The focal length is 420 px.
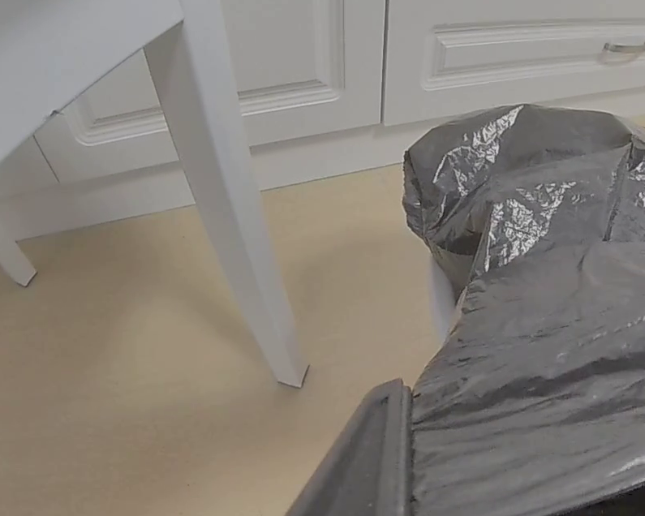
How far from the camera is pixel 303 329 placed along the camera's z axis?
1.465 ft

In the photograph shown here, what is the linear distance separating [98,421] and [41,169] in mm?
284

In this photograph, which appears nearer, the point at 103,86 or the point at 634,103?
the point at 103,86

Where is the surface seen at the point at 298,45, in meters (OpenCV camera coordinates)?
(-0.032, -0.217, 0.402)

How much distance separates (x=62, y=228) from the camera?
0.538m

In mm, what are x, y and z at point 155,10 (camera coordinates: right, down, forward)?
(-55, -74, 115)

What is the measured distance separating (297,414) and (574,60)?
1.885 feet

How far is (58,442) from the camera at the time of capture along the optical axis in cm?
38.7

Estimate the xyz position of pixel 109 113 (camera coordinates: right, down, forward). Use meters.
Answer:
(-0.234, -0.144, 0.421)

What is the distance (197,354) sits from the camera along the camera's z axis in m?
0.437

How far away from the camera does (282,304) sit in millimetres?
315

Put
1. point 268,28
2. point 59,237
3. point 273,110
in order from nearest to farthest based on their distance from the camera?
point 268,28, point 273,110, point 59,237

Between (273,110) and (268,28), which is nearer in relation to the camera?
(268,28)

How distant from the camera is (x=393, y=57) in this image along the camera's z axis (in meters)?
0.434

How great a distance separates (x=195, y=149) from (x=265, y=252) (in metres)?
0.094

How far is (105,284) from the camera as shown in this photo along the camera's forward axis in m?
0.495

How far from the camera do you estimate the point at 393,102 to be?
1.598ft

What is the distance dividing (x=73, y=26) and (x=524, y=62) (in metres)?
0.544

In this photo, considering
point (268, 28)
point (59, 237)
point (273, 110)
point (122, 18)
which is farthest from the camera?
point (59, 237)

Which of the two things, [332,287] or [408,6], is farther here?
[332,287]

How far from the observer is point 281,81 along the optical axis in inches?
17.09

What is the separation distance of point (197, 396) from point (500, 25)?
52.9cm

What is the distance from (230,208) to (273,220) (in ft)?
1.077
